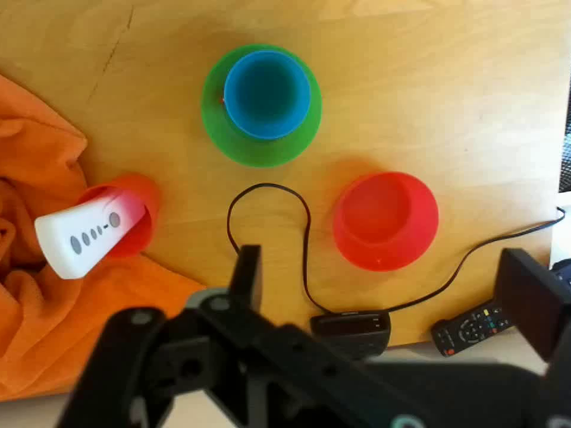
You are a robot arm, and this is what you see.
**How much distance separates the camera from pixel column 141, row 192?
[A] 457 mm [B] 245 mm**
A

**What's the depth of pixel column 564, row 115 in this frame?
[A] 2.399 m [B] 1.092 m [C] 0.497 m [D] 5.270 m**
C

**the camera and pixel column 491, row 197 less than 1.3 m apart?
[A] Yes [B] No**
A

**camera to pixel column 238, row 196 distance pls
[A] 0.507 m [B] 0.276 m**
A

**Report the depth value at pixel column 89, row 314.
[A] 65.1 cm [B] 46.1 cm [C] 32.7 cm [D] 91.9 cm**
B

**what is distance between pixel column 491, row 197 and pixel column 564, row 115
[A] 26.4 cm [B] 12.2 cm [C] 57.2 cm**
B

